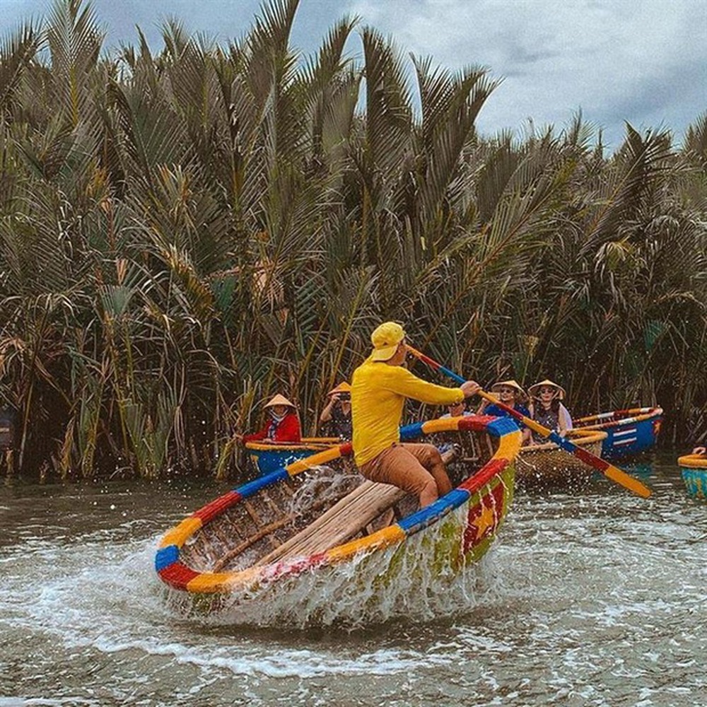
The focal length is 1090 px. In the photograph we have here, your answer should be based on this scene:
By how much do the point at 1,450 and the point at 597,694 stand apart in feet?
31.0

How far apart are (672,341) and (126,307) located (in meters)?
7.60

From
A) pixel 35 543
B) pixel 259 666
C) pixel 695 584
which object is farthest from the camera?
pixel 35 543

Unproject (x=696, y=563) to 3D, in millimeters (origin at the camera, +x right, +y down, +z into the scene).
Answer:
(2417, 1484, 7719)

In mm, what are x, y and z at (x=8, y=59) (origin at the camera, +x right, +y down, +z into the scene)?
(-4826, -4123, 15320)

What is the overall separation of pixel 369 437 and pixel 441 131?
6.45m

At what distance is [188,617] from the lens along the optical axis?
21.0 ft

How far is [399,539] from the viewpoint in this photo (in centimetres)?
616

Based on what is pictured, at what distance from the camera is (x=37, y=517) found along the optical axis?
10258 mm

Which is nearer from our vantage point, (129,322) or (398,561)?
(398,561)

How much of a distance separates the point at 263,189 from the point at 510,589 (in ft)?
22.3

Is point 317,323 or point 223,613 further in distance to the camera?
point 317,323

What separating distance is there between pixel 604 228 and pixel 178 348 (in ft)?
18.8

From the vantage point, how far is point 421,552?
20.8 feet

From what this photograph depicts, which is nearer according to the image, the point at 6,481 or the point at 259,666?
the point at 259,666

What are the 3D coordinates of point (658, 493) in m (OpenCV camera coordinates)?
(3.13, 1.44, 11.22)

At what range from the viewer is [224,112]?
1259cm

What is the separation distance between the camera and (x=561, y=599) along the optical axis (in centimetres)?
681

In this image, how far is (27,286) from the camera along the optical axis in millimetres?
12234

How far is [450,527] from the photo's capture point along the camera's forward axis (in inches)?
254

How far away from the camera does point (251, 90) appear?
13203mm

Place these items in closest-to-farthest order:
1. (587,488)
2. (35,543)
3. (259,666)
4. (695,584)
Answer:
(259,666), (695,584), (35,543), (587,488)

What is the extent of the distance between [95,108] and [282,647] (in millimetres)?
9230
